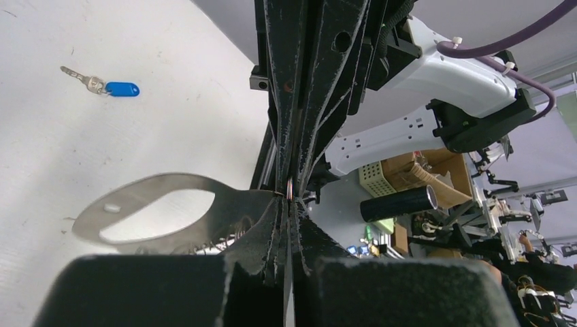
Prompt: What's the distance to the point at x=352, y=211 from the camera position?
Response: 0.857 m

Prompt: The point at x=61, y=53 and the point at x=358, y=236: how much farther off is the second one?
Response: 0.451 m

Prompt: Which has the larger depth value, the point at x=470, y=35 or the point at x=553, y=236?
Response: The point at x=553, y=236

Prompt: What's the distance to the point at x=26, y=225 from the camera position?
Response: 0.314 m

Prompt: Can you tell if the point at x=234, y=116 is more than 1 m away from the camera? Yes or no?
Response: No

